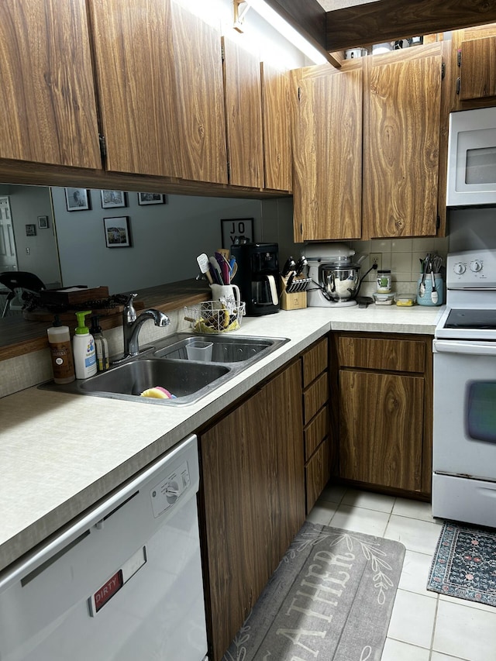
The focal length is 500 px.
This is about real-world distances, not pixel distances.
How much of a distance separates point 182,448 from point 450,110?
205 centimetres

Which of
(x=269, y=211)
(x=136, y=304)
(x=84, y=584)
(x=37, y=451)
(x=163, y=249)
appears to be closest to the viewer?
(x=84, y=584)

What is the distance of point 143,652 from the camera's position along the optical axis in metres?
1.12

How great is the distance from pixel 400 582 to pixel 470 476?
57 cm

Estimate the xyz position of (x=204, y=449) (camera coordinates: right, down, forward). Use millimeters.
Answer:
(-118, 325, 1378)

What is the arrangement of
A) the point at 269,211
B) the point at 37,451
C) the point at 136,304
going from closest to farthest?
the point at 37,451, the point at 136,304, the point at 269,211

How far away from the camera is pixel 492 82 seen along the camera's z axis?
2.23 m

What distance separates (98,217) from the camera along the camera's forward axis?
2.24 metres

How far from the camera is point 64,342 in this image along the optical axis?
1584 mm

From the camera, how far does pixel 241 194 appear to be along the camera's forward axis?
2535 millimetres

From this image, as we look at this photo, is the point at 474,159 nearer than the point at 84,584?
No

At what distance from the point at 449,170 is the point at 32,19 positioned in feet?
6.08

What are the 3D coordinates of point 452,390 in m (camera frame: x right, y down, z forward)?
(0.88, 0.26, 2.17)

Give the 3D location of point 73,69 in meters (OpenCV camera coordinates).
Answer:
(-0.45, -0.67, 1.29)

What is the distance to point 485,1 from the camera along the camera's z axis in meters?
2.12

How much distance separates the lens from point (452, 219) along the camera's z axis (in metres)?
2.62

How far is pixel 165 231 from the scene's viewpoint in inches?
99.2

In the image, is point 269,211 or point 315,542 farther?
point 269,211

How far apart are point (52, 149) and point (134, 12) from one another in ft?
1.86

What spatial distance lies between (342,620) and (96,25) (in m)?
2.03

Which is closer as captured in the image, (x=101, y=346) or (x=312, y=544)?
(x=101, y=346)

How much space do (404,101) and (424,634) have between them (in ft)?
7.42

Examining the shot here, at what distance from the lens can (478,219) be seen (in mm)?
2578
